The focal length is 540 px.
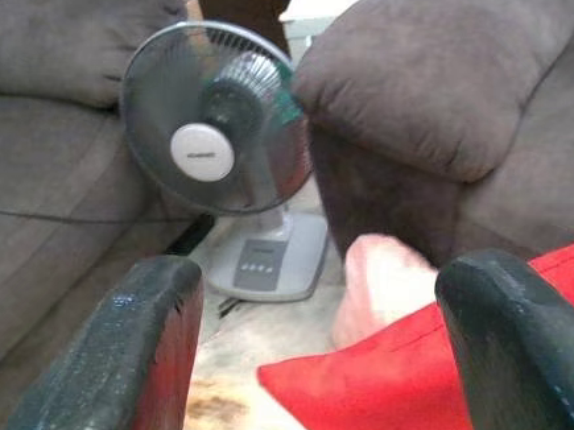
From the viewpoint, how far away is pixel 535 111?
2.313ft

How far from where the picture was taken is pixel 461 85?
619 millimetres

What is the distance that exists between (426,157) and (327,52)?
17.8 cm

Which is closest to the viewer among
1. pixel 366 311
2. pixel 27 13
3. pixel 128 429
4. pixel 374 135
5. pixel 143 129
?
pixel 128 429

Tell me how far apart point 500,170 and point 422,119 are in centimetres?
13.1

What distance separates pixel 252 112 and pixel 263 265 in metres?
0.370

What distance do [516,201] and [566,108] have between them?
0.155m

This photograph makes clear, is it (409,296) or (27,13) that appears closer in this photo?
(409,296)

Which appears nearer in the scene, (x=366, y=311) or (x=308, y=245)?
(x=366, y=311)

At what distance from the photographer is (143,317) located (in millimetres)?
70

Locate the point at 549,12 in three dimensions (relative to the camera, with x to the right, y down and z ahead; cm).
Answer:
(38.9, -29.9, 80.1)

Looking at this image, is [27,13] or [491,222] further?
[27,13]

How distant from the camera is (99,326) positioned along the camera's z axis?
6.8cm

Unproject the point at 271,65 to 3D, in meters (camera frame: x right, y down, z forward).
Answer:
(-0.024, -0.227, 0.821)

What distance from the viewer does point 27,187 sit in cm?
83.9

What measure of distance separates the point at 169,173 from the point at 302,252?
360 mm

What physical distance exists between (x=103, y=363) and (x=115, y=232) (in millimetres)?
945

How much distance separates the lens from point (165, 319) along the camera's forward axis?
0.071 metres

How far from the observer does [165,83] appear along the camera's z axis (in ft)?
2.719

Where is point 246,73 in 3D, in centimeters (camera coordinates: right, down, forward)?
(-6.4, -21.9, 83.7)

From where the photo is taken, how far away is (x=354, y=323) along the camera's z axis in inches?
30.66

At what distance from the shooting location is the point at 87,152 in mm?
901

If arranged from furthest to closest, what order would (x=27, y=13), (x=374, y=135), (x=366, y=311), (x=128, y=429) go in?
(x=27, y=13) → (x=366, y=311) → (x=374, y=135) → (x=128, y=429)
